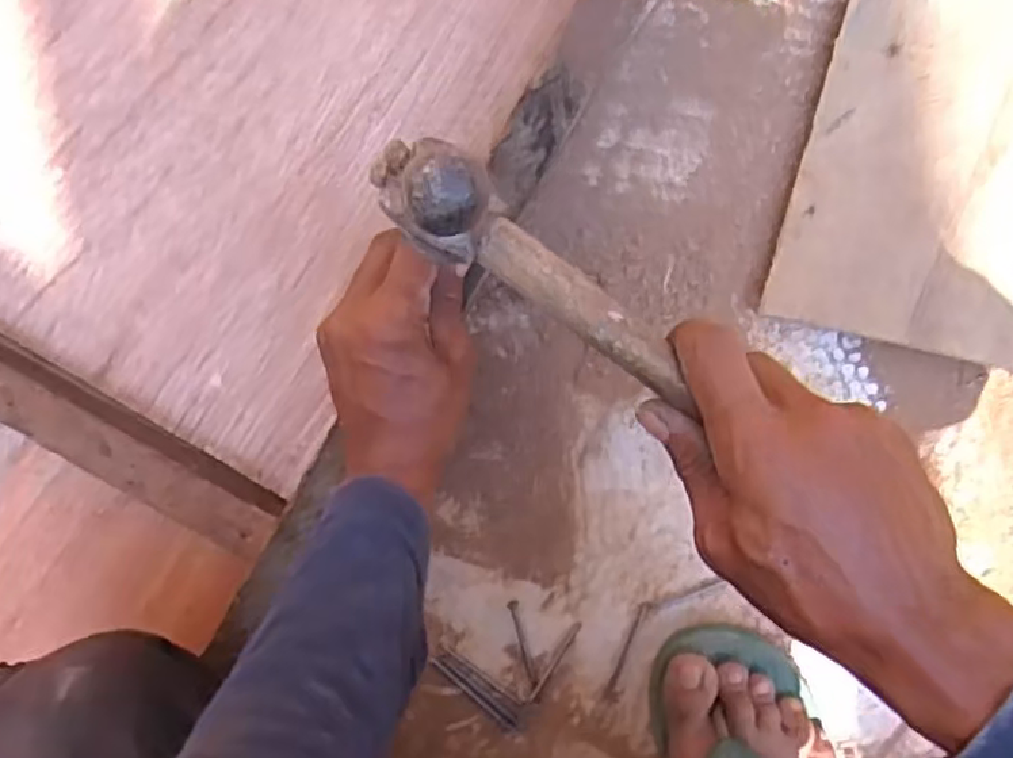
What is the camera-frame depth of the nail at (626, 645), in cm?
56.2
